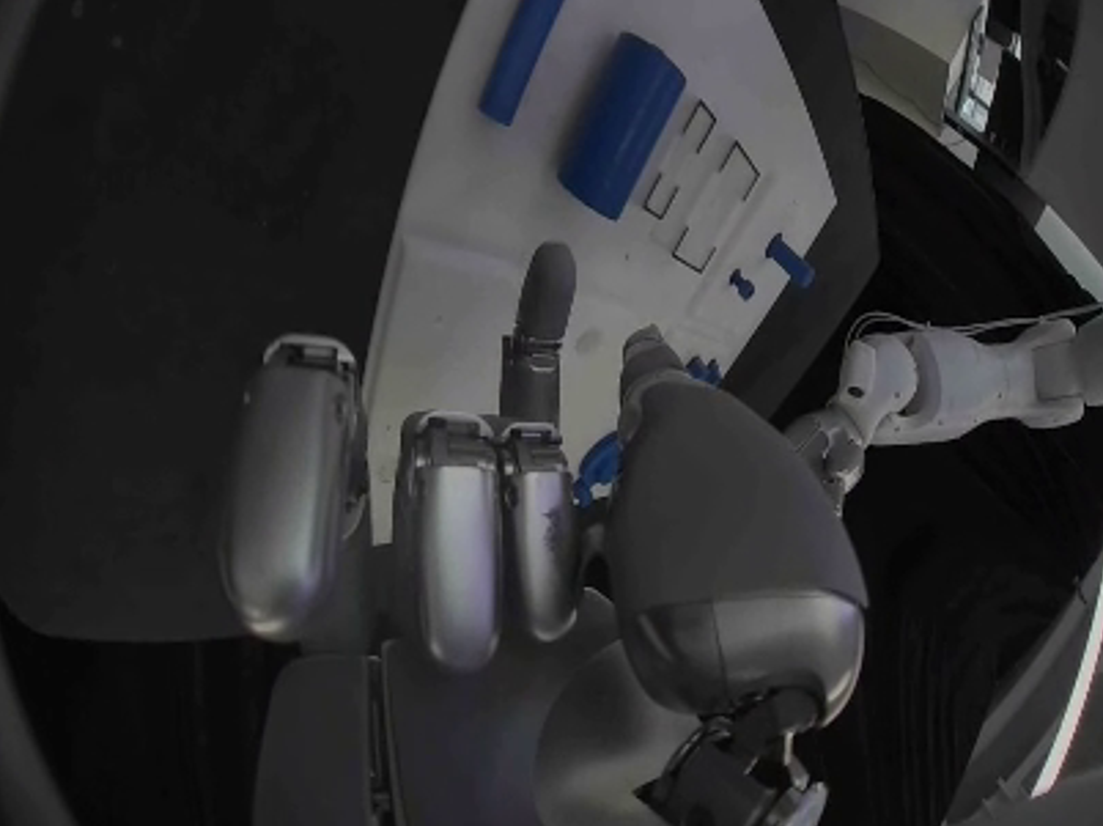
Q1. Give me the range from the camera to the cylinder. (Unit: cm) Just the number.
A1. 13

